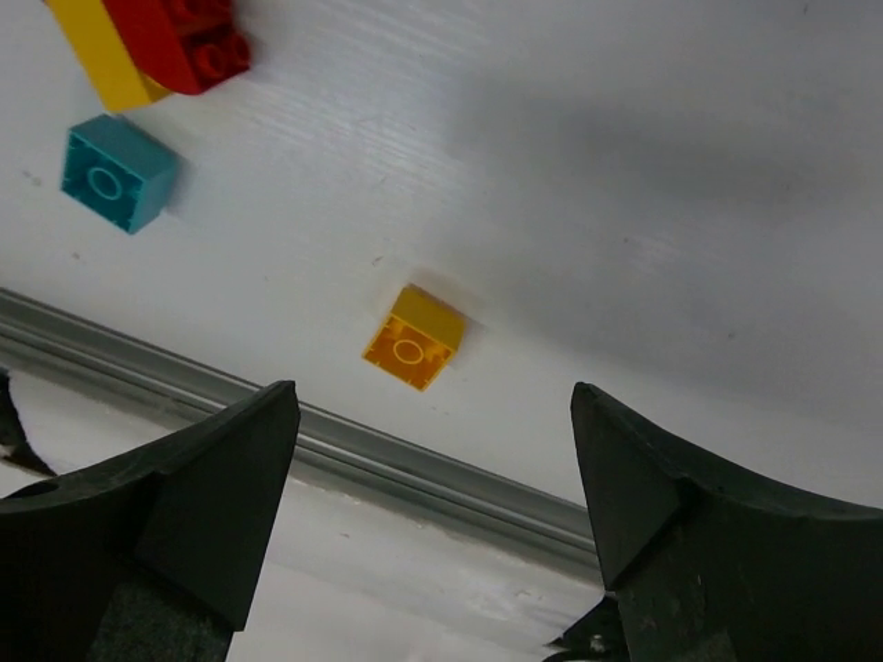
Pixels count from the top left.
If a push sent the yellow lego at (x=418, y=338) sliding away from the red lego at (x=185, y=44), which direction would it head from the camera's viewpoint, left or right? -> Right.
Trimming the image upward from its lower edge, which of the red lego at (x=185, y=44) or the yellow lego at (x=418, y=338) is the last to be trimmed off? -> The red lego.
With pixel x growing to the right, is the x of the red lego at (x=185, y=44) minus the x of the yellow lego at (x=418, y=338) negative or positive? -> Negative.
